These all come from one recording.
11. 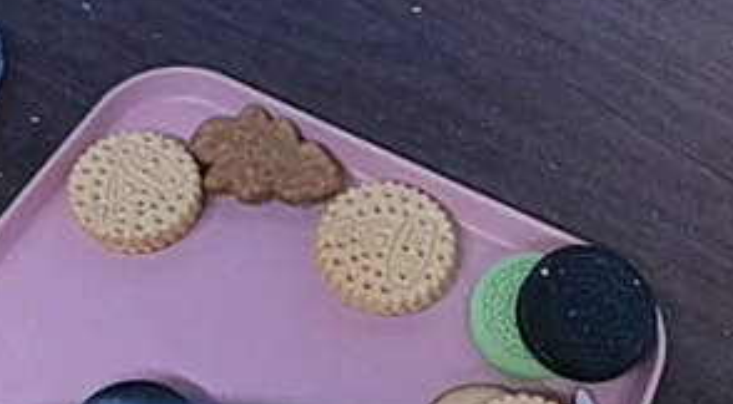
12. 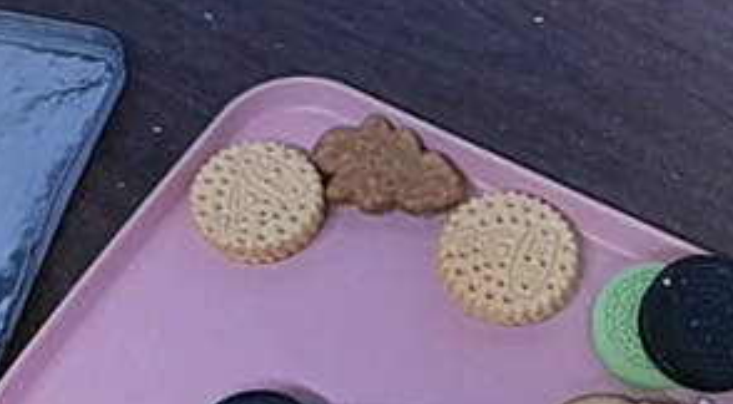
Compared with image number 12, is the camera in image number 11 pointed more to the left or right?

Right.

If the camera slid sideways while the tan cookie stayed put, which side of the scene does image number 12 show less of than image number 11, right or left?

Right.

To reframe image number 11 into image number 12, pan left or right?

Left.

